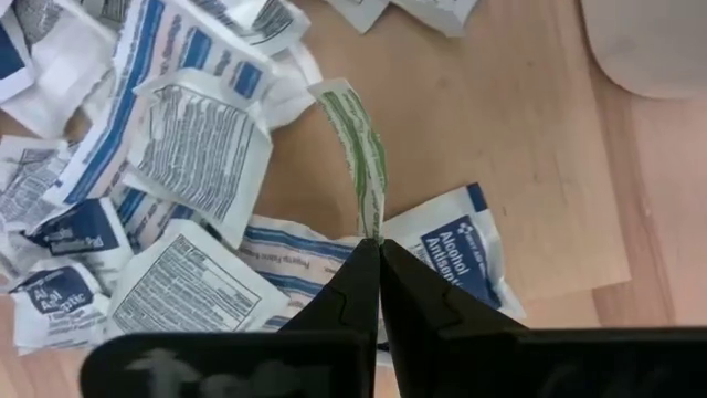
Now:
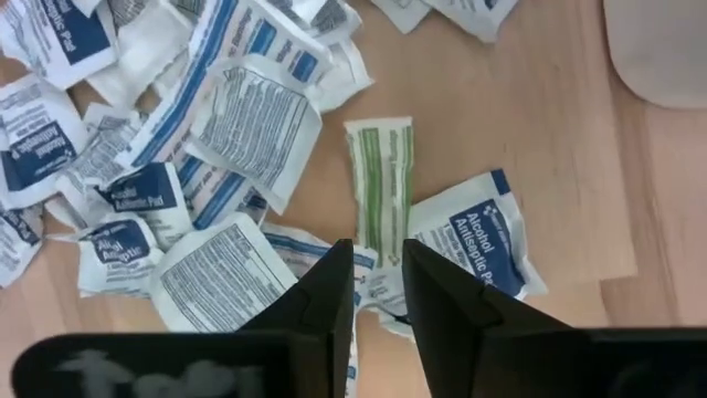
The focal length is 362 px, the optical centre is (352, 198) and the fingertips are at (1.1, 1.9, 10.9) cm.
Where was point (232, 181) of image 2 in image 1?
[181, 213]
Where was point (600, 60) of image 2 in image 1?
[578, 50]
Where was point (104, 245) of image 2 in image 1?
[41, 295]
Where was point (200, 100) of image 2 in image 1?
[135, 123]
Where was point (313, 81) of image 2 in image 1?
[258, 96]
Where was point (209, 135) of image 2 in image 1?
[148, 163]
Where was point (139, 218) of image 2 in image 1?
[77, 263]
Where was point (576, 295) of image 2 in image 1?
[565, 307]
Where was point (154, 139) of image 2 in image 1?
[87, 171]
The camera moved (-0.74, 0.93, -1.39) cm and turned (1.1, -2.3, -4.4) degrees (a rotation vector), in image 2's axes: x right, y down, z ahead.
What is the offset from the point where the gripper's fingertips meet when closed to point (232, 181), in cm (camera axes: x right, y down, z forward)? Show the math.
In image 1: (181, 213)
Lens distortion: small
Without the rotation = (181, 213) rotated by (-1.1, 2.3, 4.4) degrees = (197, 207)
Disparity in x = 197 - 232 = -35 px
Pixels from centre = 197 - 352 = -155 px
Depth = (focal length × move right - pixels from centre × move ahead) / disparity = (362 × (-0.74) - (-155) × (-1.39)) / (-35) = (-267.88 - 215.45) / (-35) = -483.33 / (-35) = 13.8 cm
Right of the camera = (x - centre x) × depth / focal length = (232 - 352) × 13.8 / 362 = -4.6 cm
Down from the camera = (y - centre y) × depth / focal length = (181 - 198) × 13.8 / 362 = -0.6 cm
From the fingertips = (right, down, depth) - fingertips = (-4.6, -0.6, 13.8) - (1.1, 1.9, 10.9) = (-5.7, -2.5, 2.9) cm
Would closing now pinch that exact spot? no
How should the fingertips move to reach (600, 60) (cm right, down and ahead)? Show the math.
In image 1: (578, 50)
Lens distortion: small
Without the rotation = (578, 50) rotated by (-1.1, 2.3, 4.4) degrees = (608, 73)
Disparity in y = 73 - 60 = 13 px
Pixels from centre = 73 - 198 = -125 px
Depth = (focal length × move down - pixels from centre × move ahead) / disparity = (362 × 0.93 - (-125) × (-1.39)) / 13 = (336.66 - 173.75) / 13 = 162.91 / 13 = 12.5 cm
Right of the camera = (x - centre x) × depth / focal length = (600 - 352) × 12.5 / 362 = 8.6 cm
Down from the camera = (y - centre y) × depth / focal length = (60 - 198) × 12.5 / 362 = -4.8 cm
From the fingertips = (right, down, depth) - fingertips = (8.6, -4.8, 12.5) - (1.1, 1.9, 10.9) = (7.5, -6.7, 1.6) cm
Would closing now pinch that exact spot? no
